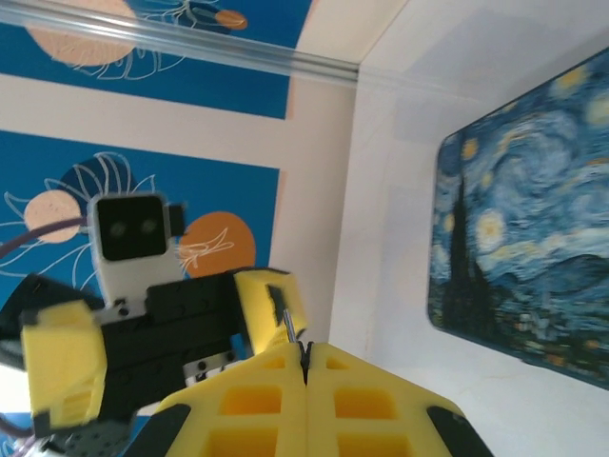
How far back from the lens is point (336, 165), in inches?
I'd say 32.7 in.
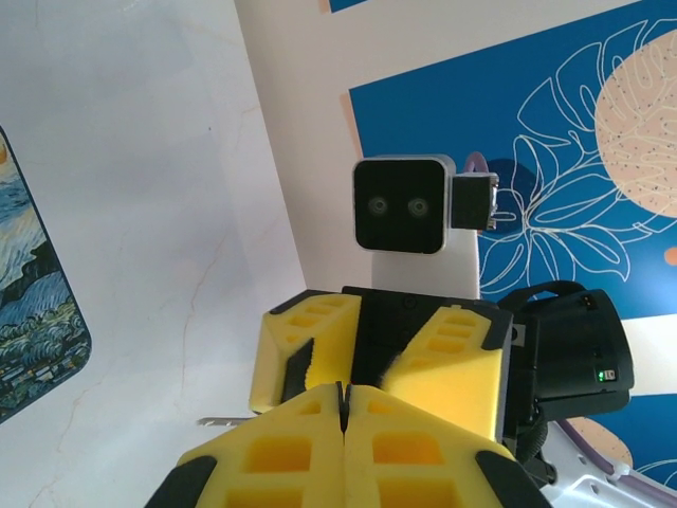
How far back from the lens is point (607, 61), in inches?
I'd say 21.1 in.
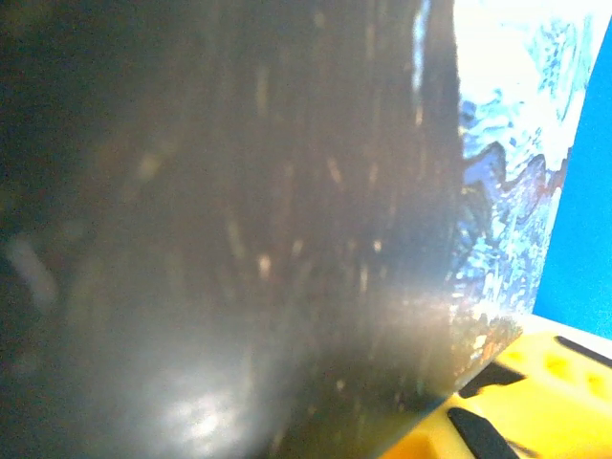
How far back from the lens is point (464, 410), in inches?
I'd say 2.4 in.
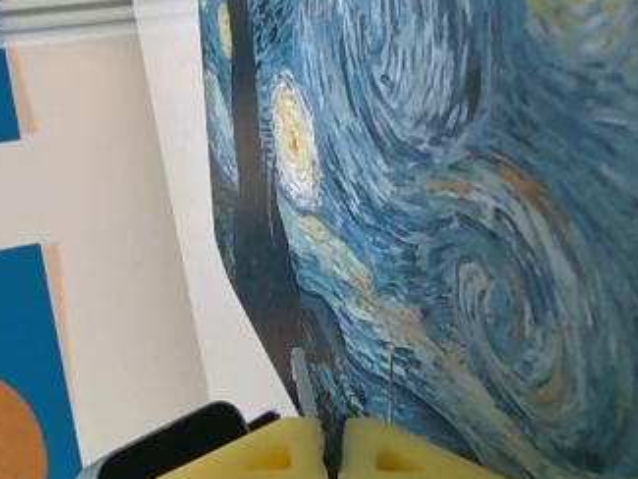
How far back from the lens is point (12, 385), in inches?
I'd say 30.2 in.
